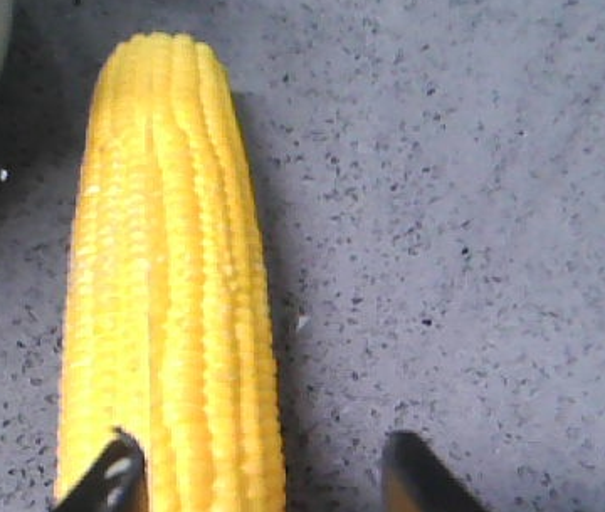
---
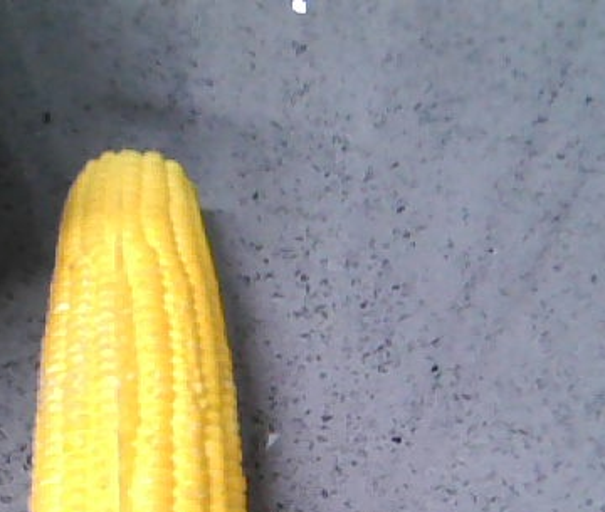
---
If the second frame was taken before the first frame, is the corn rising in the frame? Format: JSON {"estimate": "yes"}
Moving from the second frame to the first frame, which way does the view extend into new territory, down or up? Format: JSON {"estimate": "down"}
